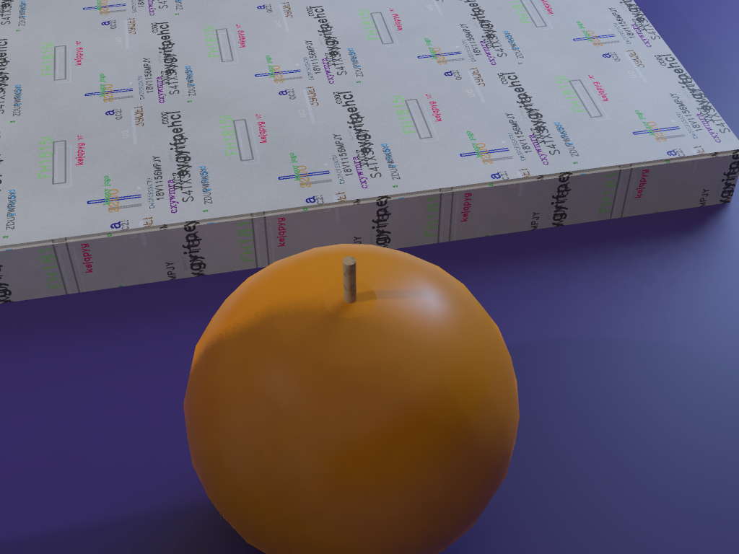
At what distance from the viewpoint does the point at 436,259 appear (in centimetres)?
31.2

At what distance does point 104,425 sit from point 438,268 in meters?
0.098

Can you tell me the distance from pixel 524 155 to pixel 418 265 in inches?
4.14

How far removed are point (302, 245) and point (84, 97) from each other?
9.0 cm

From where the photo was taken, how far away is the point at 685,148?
0.317 metres

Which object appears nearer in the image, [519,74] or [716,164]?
[716,164]

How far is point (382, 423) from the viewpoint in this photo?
0.643 ft

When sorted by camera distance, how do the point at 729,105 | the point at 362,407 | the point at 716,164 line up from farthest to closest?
the point at 729,105 → the point at 716,164 → the point at 362,407

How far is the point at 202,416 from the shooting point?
0.210m

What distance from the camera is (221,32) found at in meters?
0.364

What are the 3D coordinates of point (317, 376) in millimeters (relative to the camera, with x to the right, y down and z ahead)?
(-10, 19, 198)

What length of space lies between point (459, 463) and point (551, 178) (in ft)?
0.422

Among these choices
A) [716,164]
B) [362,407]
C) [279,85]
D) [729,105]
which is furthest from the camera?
[729,105]

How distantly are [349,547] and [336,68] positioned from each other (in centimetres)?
18.7

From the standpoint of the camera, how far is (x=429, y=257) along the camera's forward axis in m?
0.312

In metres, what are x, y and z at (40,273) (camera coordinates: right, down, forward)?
(-0.091, -0.001, 0.294)

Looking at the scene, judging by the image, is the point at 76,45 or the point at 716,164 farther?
the point at 76,45

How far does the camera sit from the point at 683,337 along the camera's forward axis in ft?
0.949

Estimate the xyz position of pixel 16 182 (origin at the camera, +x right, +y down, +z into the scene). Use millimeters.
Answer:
(-101, -27, 306)

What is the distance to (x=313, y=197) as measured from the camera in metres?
0.301

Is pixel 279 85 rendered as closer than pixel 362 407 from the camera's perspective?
No

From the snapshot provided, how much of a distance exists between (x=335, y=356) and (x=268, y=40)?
189 mm

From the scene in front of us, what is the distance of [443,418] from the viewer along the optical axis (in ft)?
0.656
